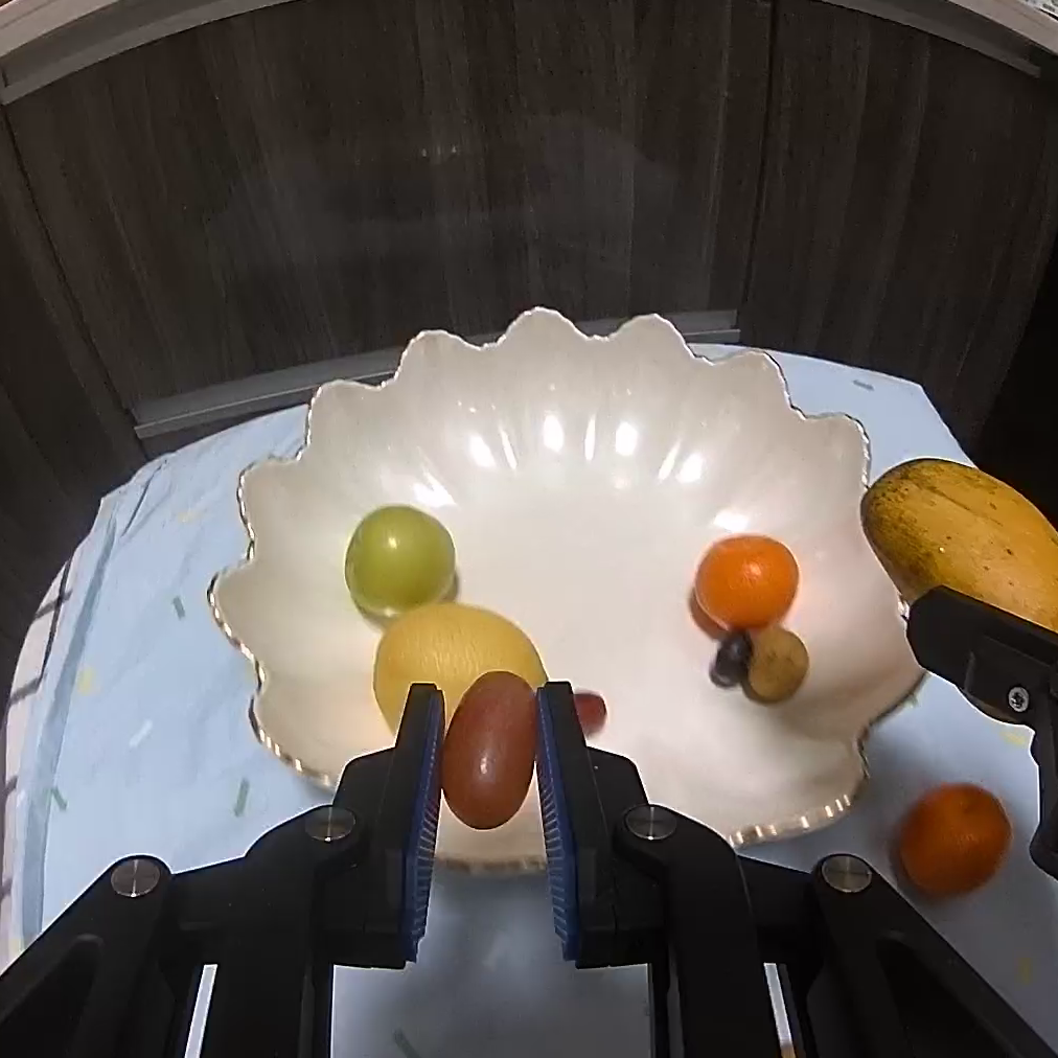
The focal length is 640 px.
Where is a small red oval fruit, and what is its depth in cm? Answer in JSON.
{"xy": [492, 732], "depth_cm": 11.1}
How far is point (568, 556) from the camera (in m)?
0.307
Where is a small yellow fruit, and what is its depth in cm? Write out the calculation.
Pixel: (440, 642)
Endpoints: (373, 684), (521, 631)
Span in the image = √((521 − 373)² + (684 − 631)²) = 157 px
True span ≈ 5.6 cm
Distance = focal length × true span / span in the image = 640 × 5.6 / 157 = 22.8 cm
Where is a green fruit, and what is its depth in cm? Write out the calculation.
Pixel: (399, 557)
Endpoints: (345, 578), (451, 539)
Span in the image = √((451 − 345)² + (578 − 539)²) = 113 px
True span ≈ 4.7 cm
Distance = focal length × true span / span in the image = 640 × 4.7 / 113 = 26.6 cm
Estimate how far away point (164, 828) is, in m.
0.224
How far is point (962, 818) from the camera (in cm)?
17.1
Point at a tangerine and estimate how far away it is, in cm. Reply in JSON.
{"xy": [957, 831], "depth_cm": 16.9}
